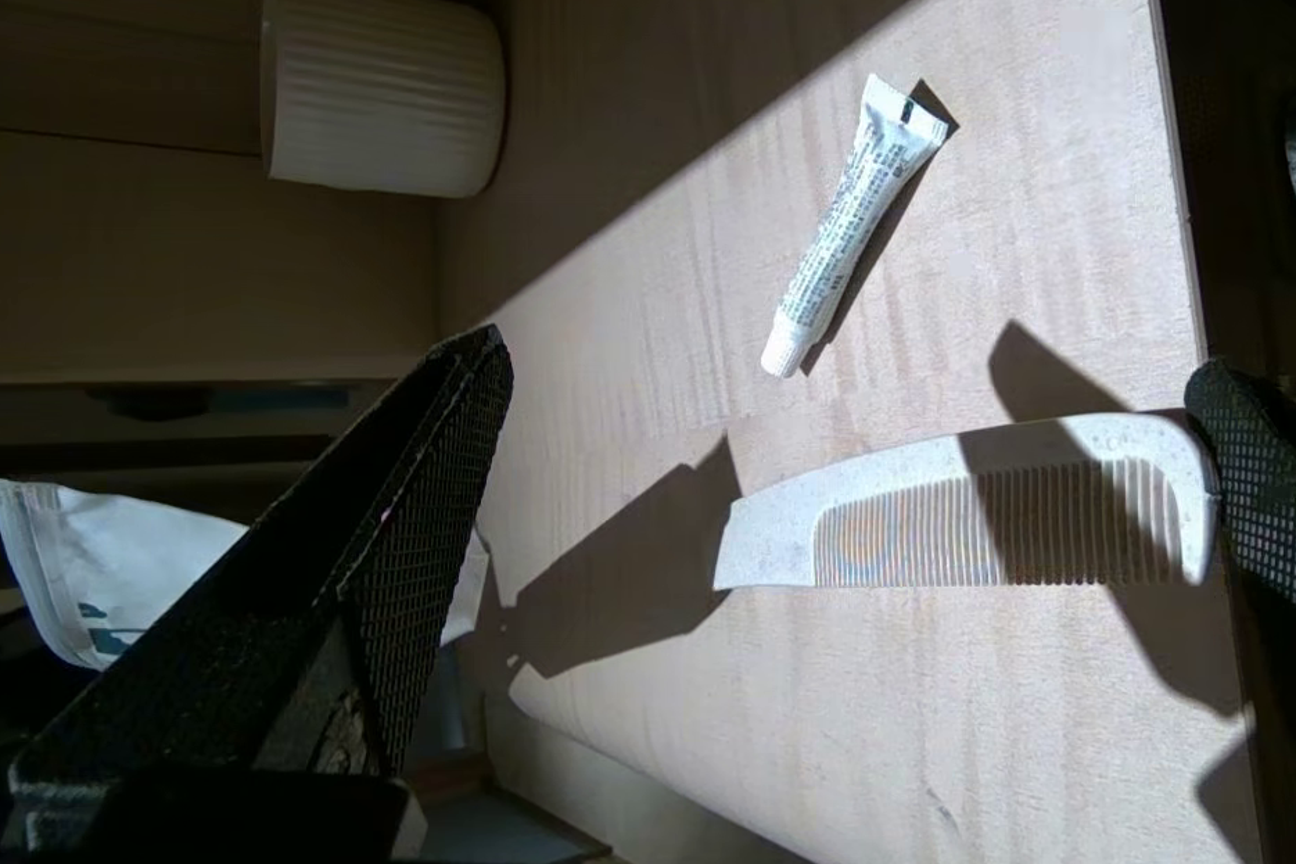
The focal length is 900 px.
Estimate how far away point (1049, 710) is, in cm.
16.1
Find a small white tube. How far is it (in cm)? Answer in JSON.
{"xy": [851, 223], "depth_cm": 18.9}
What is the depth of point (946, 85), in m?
0.179
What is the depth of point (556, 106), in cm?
36.1
